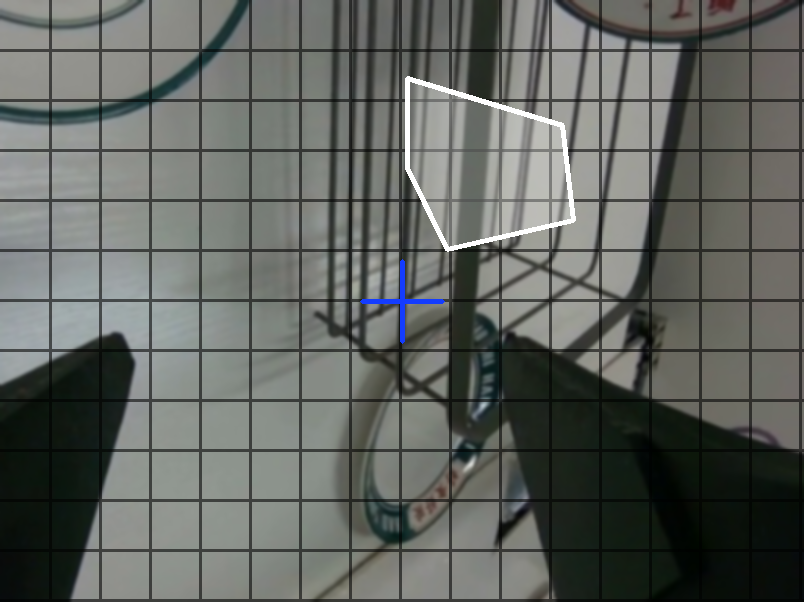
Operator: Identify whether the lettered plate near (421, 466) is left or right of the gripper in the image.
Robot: right
